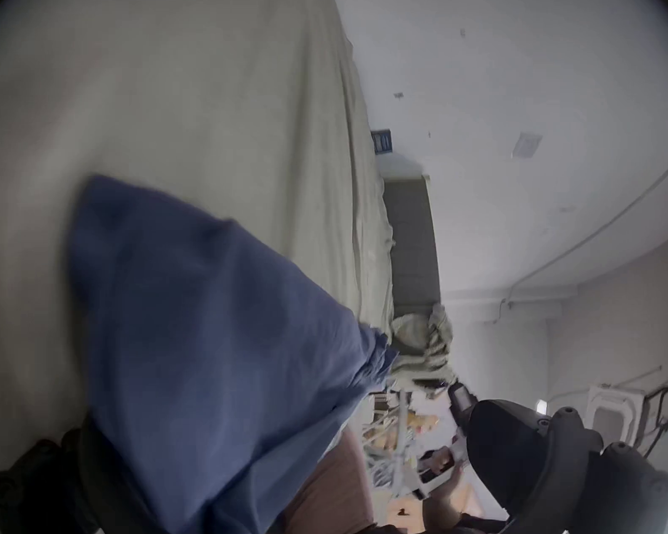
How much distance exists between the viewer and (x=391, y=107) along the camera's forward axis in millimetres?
980

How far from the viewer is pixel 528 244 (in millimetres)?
2267

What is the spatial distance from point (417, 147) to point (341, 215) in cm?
117.9

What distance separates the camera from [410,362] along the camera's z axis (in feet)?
3.334

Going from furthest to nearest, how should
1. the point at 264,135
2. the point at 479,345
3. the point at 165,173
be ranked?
the point at 479,345, the point at 264,135, the point at 165,173

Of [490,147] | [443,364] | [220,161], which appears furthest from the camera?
[490,147]

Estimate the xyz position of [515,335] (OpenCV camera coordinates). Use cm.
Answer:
(319.3, 114.2, 331.5)

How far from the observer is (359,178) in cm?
51.0

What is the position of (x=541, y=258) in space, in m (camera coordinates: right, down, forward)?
(2.977, -0.187, 2.604)

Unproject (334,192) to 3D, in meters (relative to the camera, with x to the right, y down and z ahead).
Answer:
(0.000, -0.093, 0.294)

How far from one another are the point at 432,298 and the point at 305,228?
3.529 ft

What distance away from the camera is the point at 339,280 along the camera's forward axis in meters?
0.318

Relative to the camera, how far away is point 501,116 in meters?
0.880

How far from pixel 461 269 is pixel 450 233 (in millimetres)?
1386

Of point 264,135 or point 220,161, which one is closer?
point 220,161

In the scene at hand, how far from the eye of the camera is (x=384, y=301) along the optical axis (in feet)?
3.481

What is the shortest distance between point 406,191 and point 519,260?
2640mm

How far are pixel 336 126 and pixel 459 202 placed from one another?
1.758 meters

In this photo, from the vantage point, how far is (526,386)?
2.923 meters

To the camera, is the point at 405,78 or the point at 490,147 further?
the point at 490,147

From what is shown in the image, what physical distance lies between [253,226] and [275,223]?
2.8 centimetres

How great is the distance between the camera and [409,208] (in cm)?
131.7
